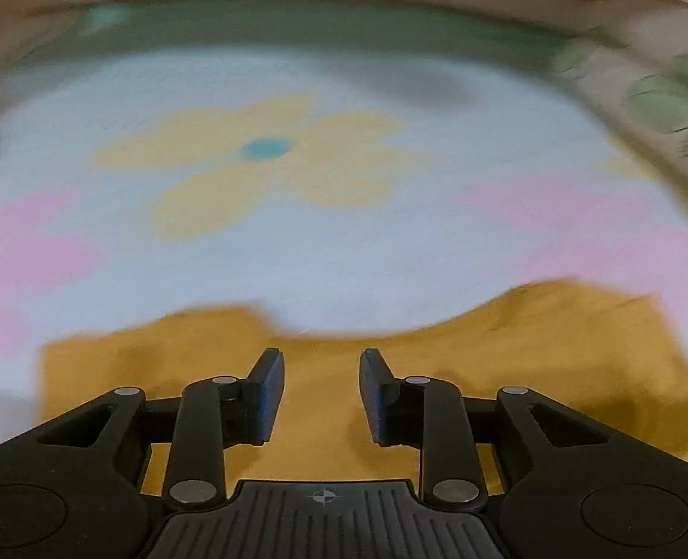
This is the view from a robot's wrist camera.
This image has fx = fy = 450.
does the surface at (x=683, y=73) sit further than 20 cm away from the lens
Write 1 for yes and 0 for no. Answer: 1
